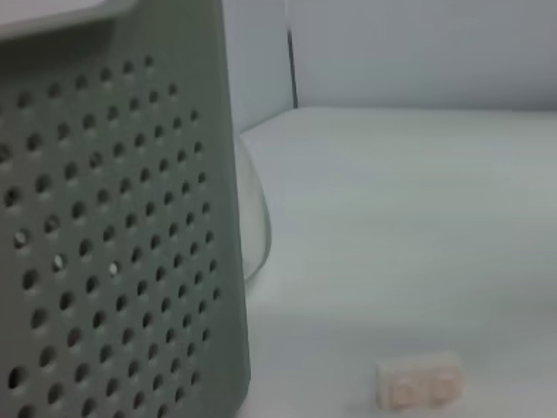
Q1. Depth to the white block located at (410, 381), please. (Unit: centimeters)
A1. Somewhere near 32.0 centimeters.

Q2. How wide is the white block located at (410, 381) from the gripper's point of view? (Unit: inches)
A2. That'd be about 0.7 inches.

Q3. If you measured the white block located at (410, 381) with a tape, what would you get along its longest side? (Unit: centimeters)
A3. Probably 3.2 centimeters.

